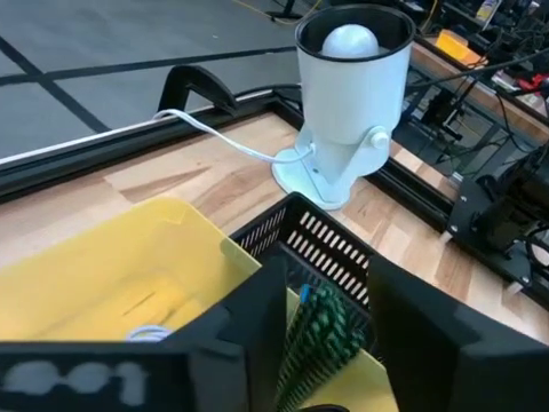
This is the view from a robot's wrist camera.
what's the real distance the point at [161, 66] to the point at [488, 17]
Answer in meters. 1.898 m
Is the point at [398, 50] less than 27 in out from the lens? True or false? true
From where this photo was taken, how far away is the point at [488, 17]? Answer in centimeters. 198.0 cm
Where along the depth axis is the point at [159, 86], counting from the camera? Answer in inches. 81.8 in
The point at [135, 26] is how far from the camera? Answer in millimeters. 2524 mm
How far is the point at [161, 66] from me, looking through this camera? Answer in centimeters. 225.9 cm
